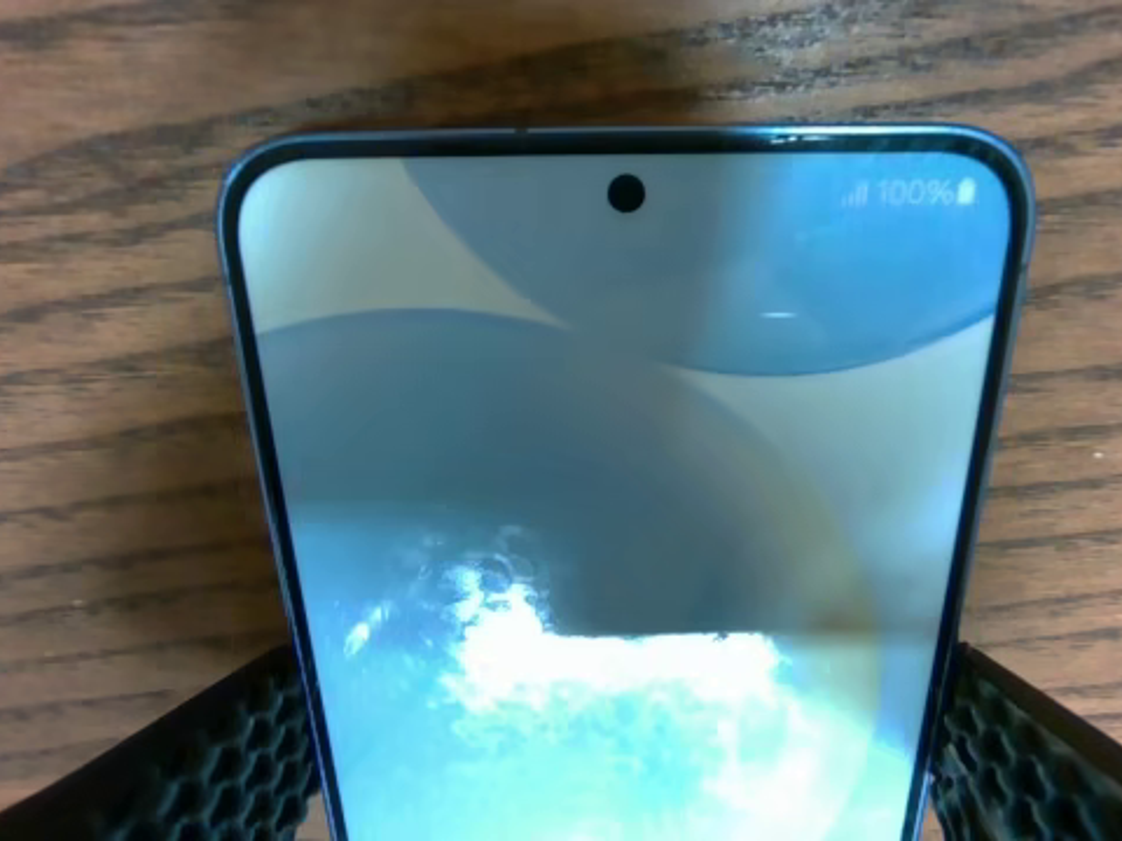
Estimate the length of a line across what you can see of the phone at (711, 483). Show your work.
True size ≈ 7.5 cm
Opposite edges: (262, 483), (982, 483)
Size in the image = 982 - 262 = 720 px
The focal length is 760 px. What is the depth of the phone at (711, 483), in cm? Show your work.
Distance = focal length × true size / size in the image = 760 × 7.5 / 720 = 7.9 cm
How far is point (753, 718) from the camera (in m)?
0.088
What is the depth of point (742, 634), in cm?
8.4
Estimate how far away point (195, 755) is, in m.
0.070
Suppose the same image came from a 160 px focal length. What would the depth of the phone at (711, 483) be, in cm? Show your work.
Distance = focal length × true size / size in the image = 160 × 7.5 / 720 = 1.7 cm
